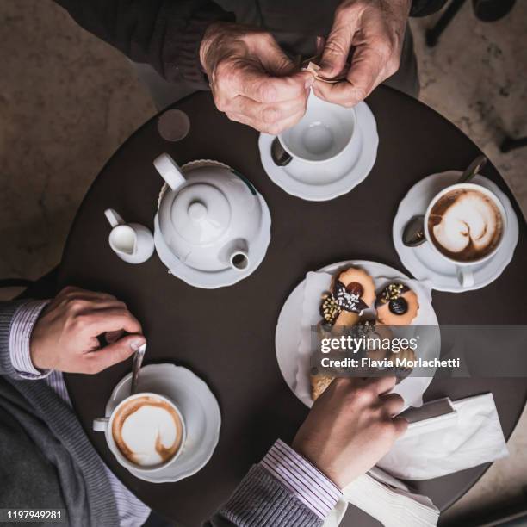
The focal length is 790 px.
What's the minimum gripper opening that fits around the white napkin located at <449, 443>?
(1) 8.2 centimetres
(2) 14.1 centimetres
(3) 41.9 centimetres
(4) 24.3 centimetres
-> (1) 8.2 centimetres
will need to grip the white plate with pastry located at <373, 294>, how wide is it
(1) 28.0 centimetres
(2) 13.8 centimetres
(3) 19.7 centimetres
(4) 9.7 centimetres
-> (3) 19.7 centimetres
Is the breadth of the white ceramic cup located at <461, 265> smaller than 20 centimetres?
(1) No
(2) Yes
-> (2) Yes
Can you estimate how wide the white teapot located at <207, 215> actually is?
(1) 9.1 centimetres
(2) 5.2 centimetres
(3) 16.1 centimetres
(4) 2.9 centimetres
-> (3) 16.1 centimetres
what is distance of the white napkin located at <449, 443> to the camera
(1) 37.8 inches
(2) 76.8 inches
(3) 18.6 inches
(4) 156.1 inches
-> (1) 37.8 inches
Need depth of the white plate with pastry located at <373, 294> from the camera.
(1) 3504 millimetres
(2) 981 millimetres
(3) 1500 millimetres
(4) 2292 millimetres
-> (2) 981 millimetres
